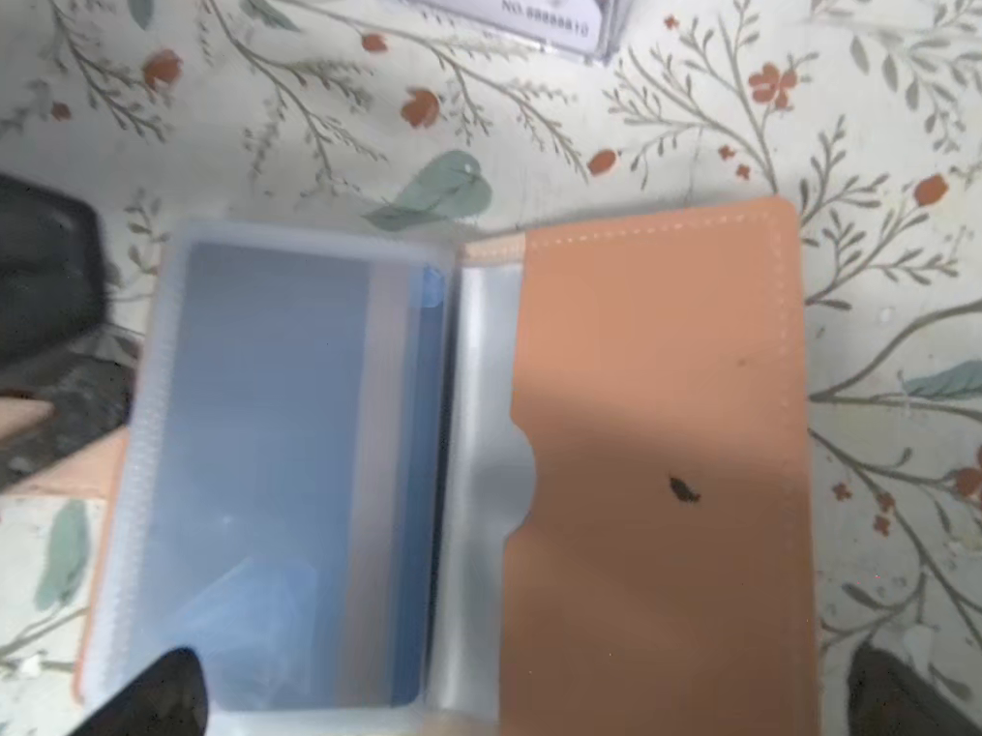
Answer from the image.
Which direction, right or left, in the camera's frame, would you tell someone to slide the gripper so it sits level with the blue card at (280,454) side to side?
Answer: Left
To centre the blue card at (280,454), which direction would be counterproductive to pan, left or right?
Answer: Right
